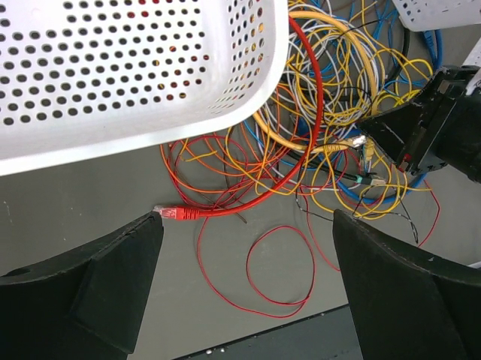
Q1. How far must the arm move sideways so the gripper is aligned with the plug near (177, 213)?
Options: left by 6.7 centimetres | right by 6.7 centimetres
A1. left by 6.7 centimetres

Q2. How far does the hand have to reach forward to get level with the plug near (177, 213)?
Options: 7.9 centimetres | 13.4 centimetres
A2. 7.9 centimetres

